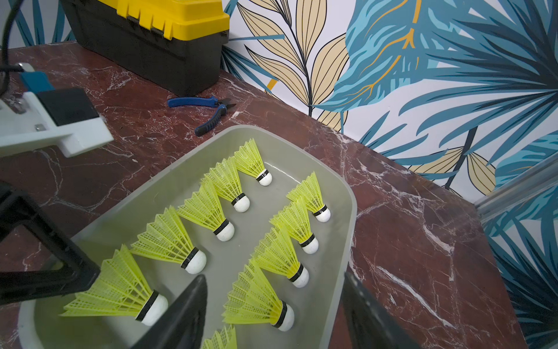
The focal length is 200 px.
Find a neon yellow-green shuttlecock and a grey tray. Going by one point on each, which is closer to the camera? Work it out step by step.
Neon yellow-green shuttlecock: pixel (307, 189), depth ≈ 32.6 cm
Grey tray: pixel (47, 330), depth ≈ 15.7 cm
Compare the depths: 15.7 < 32.6
Answer: grey tray
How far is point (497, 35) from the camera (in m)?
0.378
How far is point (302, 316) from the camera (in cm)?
24.4
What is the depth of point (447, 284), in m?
0.341
